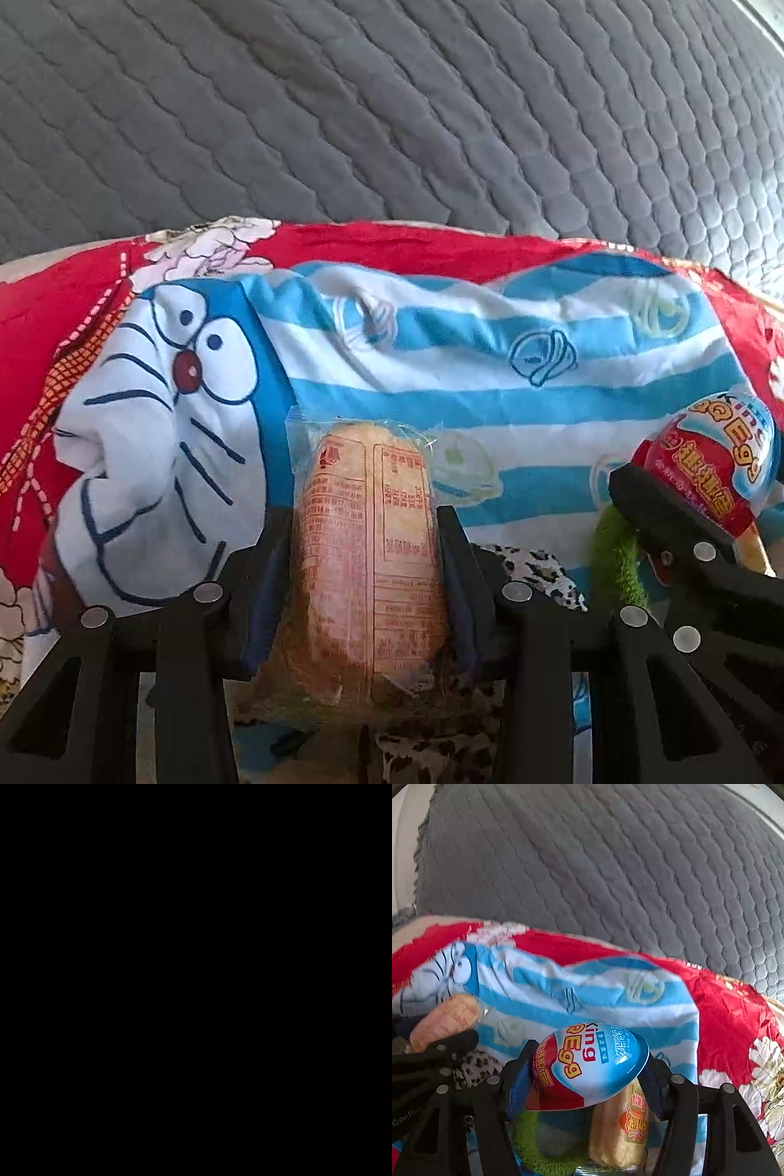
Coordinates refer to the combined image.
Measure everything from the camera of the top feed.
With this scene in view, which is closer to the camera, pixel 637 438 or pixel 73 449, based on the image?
pixel 73 449

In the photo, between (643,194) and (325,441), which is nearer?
(325,441)

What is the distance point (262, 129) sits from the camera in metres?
0.29

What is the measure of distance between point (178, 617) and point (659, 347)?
8.58 inches

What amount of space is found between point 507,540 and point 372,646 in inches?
3.08

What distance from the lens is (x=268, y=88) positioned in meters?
0.26

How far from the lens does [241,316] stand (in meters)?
0.15

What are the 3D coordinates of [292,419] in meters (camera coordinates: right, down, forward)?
(-0.041, 0.011, 0.160)

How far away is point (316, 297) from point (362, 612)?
123mm

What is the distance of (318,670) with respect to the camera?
0.229 feet

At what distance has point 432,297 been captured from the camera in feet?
0.57

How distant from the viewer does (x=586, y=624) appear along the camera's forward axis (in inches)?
2.64

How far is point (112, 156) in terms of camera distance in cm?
25.9

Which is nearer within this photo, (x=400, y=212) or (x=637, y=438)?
(x=637, y=438)

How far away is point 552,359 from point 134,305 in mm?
188

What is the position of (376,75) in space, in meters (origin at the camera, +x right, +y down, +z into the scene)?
(-0.009, -0.284, 0.271)

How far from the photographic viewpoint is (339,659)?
7.2 centimetres

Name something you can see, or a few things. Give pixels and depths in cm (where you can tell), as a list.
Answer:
- leopard-print fabric (534, 571)
- grey quilted cover (374, 103): 28.8 cm
- soft striped blue-and-white cartoon blanket (438, 372): 17.9 cm
- long bread roll (367, 552): 9.0 cm
